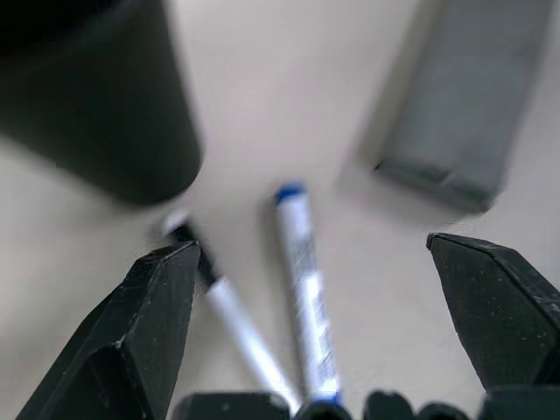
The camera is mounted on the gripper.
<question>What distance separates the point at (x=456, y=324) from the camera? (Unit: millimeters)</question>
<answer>Approximately 91mm.</answer>
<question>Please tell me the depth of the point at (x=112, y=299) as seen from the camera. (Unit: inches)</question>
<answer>Somewhere near 2.7in.</answer>
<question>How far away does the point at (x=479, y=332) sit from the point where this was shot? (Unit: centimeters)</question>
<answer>Its depth is about 8.0cm.</answer>
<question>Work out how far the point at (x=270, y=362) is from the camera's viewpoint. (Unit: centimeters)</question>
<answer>Around 15.9cm.</answer>
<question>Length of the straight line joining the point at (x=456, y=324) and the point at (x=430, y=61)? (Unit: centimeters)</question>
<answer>Somewhere around 14.8cm.</answer>
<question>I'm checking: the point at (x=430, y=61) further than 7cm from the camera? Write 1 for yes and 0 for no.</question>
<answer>1</answer>
